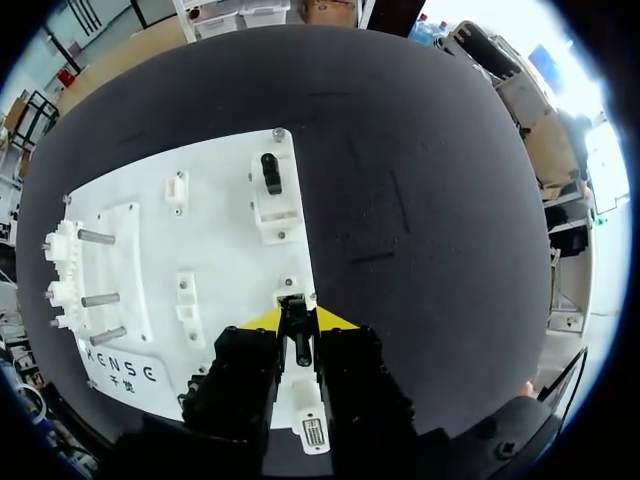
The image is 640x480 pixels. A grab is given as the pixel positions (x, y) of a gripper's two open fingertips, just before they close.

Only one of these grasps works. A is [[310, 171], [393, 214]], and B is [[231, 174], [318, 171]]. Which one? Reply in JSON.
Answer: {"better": "B", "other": "misses"}

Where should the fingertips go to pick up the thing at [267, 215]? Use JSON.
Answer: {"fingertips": [[237, 162], [319, 206]]}

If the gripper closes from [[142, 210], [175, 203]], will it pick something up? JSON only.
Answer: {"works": false, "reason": "finger_hits_object"}

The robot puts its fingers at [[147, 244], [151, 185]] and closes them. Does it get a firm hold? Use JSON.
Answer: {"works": false, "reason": "misses"}

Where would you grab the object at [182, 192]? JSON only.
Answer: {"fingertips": [[161, 193], [197, 186]]}

